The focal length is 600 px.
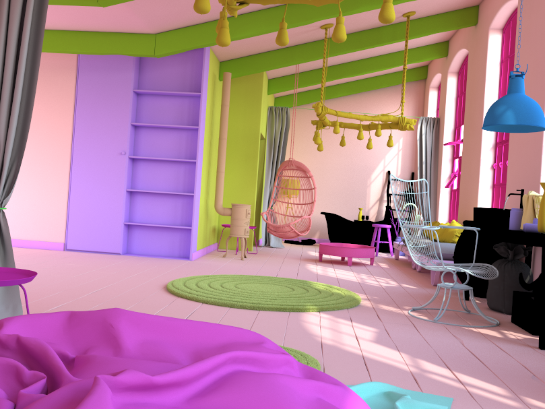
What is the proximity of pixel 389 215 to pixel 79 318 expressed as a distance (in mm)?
11552

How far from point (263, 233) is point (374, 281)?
430 centimetres

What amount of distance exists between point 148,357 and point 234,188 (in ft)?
27.9

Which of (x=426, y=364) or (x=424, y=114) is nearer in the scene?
(x=426, y=364)

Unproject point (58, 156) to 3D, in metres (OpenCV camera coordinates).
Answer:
(-3.06, -0.68, 8.44)

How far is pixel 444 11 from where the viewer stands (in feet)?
30.3

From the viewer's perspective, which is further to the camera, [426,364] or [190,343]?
[426,364]

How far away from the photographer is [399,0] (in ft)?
24.0

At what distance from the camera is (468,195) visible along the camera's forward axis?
9.16 meters

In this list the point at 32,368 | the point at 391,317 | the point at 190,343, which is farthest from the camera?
the point at 391,317

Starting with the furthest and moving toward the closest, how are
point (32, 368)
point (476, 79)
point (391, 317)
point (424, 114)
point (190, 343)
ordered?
point (424, 114), point (476, 79), point (391, 317), point (190, 343), point (32, 368)

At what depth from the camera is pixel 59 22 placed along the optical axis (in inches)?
285

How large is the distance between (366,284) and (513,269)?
188 centimetres

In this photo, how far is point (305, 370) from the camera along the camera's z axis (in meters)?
2.30

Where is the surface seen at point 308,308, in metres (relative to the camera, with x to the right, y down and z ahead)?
(0.31, 0.88, 5.08)

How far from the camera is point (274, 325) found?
445cm

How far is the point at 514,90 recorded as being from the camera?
5273mm

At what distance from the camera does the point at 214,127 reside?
9.44 meters

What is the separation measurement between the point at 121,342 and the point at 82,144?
6.86m

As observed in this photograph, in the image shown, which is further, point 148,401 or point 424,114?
point 424,114

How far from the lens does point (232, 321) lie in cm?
450

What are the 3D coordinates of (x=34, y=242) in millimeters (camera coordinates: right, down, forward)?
(-3395, 548, 8435)

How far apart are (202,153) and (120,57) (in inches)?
69.5
